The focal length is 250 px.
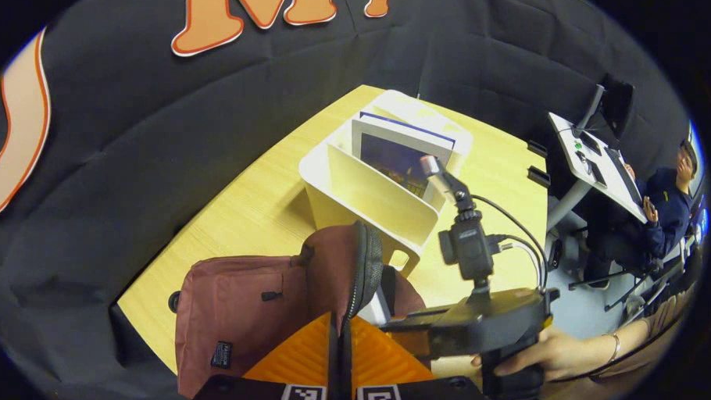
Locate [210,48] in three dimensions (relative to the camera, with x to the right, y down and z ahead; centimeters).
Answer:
(-21.6, -28.4, 27.7)

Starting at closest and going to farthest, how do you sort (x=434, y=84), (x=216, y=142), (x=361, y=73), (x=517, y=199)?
(x=216, y=142), (x=517, y=199), (x=361, y=73), (x=434, y=84)

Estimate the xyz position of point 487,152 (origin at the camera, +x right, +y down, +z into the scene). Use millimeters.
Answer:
(436, -183, 735)

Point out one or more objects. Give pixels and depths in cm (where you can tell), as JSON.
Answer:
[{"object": "book", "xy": [376, 306]}, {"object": "seated person", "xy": [666, 205]}, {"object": "maroon schoolbag", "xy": [239, 307], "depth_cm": 30.9}, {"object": "cream bookshelf", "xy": [372, 201], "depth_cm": 48.9}, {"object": "yellow table", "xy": [255, 205], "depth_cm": 55.6}, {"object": "screen", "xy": [619, 107]}]

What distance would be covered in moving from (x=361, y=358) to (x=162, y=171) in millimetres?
446

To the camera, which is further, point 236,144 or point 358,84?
point 358,84

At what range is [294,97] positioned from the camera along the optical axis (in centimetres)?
60.3

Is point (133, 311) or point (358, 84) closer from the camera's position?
point (133, 311)

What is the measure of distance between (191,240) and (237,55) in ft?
1.50

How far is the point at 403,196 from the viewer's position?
427 millimetres

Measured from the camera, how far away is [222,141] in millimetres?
455

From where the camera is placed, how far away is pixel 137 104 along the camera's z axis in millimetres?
222

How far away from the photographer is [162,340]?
0.32 meters

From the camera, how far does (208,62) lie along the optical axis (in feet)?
0.97

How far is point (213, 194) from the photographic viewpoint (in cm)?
53.9

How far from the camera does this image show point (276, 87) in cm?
50.8

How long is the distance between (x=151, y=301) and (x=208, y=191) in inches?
12.85

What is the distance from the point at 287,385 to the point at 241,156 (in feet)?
1.94
